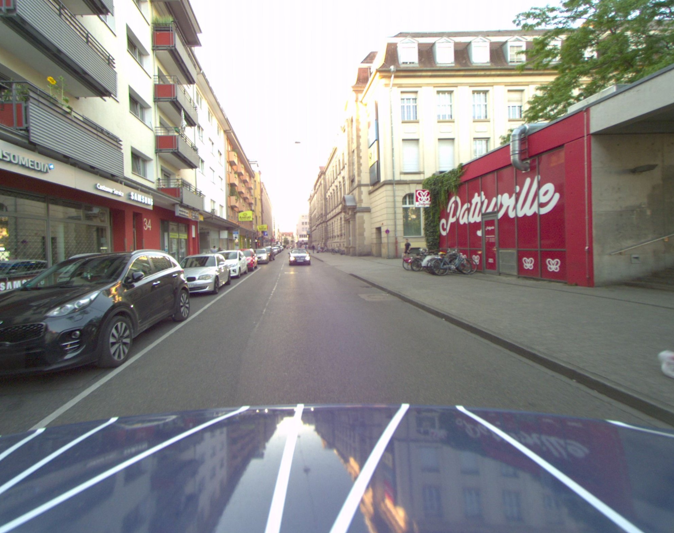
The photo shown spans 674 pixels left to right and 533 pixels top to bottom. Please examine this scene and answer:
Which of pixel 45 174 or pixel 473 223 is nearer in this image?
pixel 45 174

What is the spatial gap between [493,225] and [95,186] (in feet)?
48.0

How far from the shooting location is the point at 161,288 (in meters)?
5.76

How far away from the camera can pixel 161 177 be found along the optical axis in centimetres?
1700

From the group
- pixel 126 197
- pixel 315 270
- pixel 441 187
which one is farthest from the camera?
pixel 315 270

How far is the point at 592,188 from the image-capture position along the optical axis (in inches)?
363

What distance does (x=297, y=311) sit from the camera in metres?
7.93

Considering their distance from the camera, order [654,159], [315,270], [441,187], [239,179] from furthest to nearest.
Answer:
[239,179], [315,270], [441,187], [654,159]

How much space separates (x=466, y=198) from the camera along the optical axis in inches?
600

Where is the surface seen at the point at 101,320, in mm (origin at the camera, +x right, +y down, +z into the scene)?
(-3118, 704, 3768)

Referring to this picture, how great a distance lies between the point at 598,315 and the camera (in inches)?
269

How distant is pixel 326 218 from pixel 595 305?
61.5 meters

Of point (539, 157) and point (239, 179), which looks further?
point (239, 179)

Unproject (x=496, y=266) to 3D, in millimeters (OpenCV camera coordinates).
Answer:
(6344, -58, 13563)

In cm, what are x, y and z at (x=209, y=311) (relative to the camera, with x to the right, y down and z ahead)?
(-356, 122, 819)

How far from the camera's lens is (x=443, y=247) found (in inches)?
698

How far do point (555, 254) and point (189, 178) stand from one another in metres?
21.1

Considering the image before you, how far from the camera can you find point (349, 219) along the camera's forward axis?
126ft

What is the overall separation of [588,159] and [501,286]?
4.34 meters

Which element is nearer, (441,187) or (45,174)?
(45,174)

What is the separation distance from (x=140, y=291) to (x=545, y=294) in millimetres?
9900

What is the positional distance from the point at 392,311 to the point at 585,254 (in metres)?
5.87

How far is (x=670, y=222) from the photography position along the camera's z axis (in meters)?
9.66
